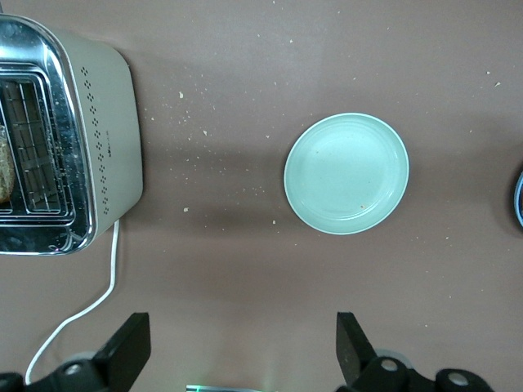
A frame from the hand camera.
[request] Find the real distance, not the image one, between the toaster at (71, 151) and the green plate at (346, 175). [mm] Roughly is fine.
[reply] 387
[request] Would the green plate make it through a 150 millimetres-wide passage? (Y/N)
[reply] N
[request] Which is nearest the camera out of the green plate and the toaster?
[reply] toaster
